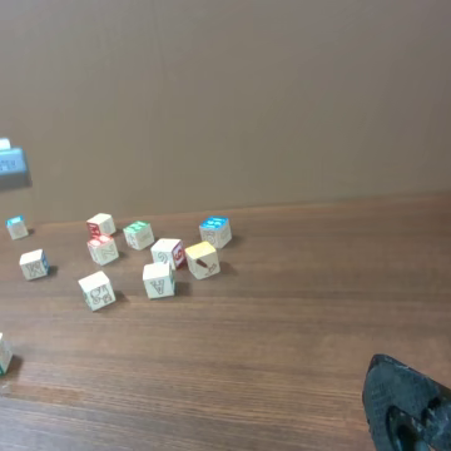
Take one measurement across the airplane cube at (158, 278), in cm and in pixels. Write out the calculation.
Physical size ≈ 3.6 cm
Edges: (156, 264), (161, 296)
Size in pixels = √((161 − 156)² + (296 − 264)²) = 32 px
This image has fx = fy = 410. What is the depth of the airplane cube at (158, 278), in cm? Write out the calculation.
Distance from the camera = focal length × physical size / size in pixels = 410 × 3.6 / 32 = 46.1 cm
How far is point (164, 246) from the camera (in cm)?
50.8
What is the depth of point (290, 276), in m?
0.441
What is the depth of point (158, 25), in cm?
54.9
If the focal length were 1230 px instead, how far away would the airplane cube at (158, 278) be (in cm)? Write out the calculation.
Distance from the camera = focal length × physical size / size in pixels = 1230 × 3.6 / 32 = 138.4 cm
